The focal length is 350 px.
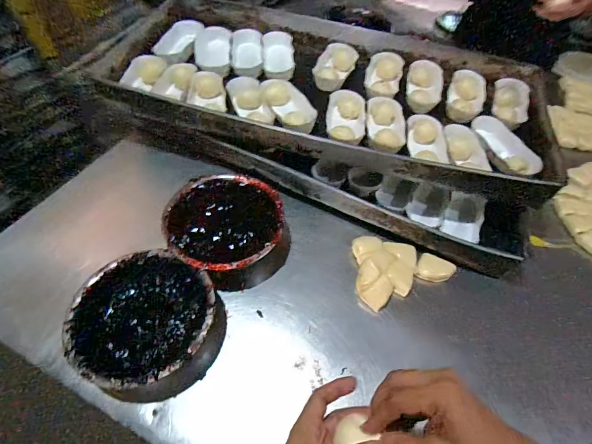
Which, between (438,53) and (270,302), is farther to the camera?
(438,53)

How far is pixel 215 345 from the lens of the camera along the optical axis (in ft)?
1.628

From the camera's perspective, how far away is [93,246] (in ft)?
2.165

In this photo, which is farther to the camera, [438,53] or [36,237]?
[438,53]

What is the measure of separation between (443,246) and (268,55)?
1.763 ft

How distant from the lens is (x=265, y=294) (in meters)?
0.550

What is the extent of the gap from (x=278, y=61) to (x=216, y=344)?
0.585 meters

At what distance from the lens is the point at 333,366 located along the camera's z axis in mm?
479

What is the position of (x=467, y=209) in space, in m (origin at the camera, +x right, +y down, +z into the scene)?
(0.321, -0.023, 0.635)

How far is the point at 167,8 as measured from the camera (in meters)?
0.772

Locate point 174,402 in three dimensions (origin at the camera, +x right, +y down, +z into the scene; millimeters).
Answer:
(-158, 238, 453)

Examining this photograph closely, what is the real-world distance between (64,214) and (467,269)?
28.33 inches

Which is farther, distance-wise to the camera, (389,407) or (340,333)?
(340,333)

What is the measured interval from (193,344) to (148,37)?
0.644 meters

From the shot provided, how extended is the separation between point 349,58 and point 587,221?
1.902ft

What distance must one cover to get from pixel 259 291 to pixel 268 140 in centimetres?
25.7

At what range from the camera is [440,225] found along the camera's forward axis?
61.4cm

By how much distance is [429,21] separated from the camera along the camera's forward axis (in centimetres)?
225.9

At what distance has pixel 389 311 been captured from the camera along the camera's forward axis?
20.97 inches

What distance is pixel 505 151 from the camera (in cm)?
63.6

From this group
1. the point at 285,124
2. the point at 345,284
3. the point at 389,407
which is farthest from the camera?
the point at 285,124

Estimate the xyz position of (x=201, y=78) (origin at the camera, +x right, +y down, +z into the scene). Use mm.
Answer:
(-184, -280, 713)

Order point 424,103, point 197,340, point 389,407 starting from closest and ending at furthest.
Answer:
point 389,407, point 197,340, point 424,103
